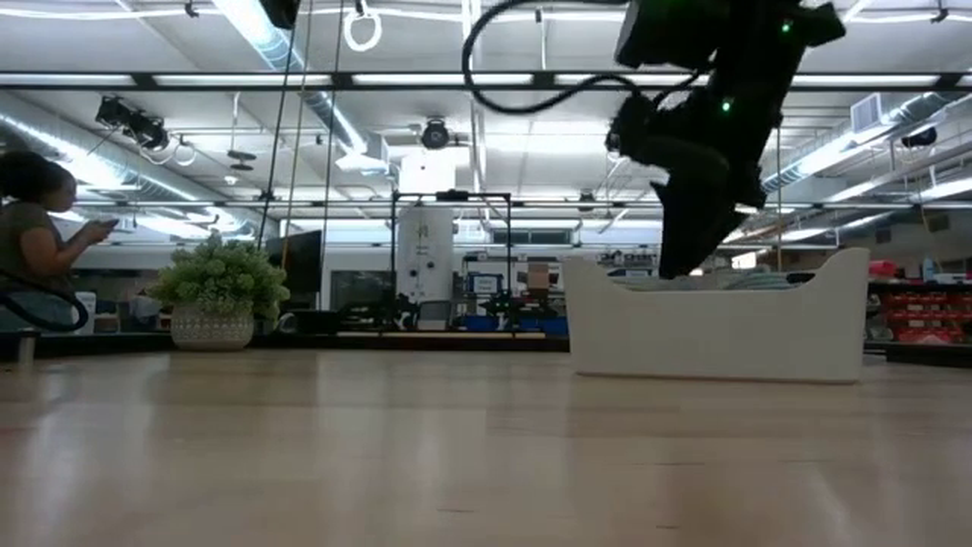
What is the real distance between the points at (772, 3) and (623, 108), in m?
0.12
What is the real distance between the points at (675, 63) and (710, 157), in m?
0.11
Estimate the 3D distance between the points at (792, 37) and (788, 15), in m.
0.01
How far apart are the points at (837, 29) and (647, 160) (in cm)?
17.3
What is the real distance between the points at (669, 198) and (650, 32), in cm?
11.8
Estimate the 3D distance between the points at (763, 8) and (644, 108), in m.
0.10
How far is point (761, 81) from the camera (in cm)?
35.0
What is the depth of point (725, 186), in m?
0.32
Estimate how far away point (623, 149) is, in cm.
41.1
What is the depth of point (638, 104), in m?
0.38
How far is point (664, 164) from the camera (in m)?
0.32
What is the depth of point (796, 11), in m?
0.34
